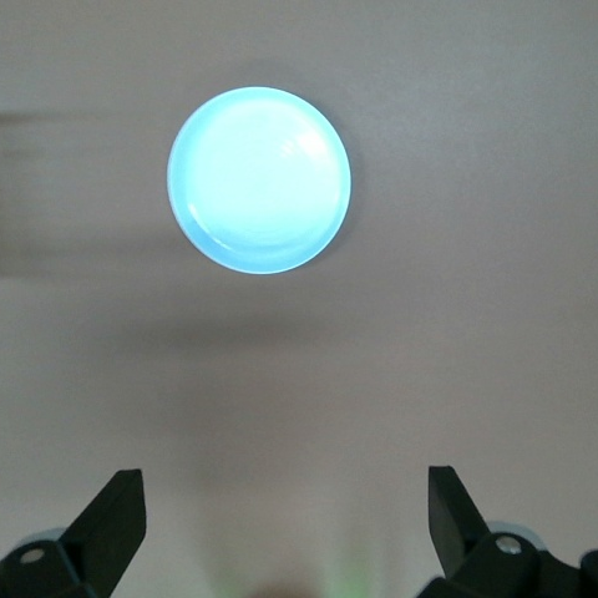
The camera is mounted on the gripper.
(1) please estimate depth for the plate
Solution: 0.502 m
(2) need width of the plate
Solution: 0.188 m
